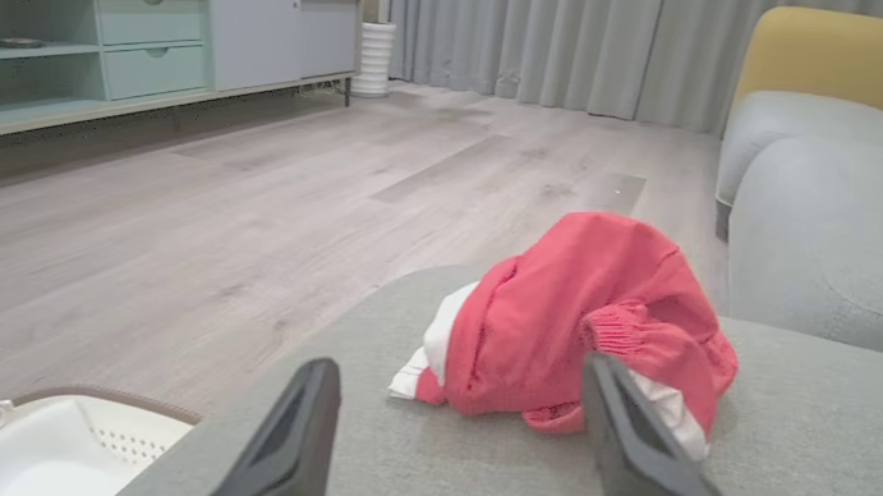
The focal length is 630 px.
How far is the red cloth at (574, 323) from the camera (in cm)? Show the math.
Actual size ≈ 13.2 cm
Edge pixels: (455, 323), (717, 323)
Apparent size = 717 − 455 = 262 px
Distance from the camera = focal length × actual size / apparent size = 630 × 13.2 / 262 = 31.7 cm
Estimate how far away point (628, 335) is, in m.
0.274
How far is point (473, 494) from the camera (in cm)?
29.3
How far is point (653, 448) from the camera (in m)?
0.085
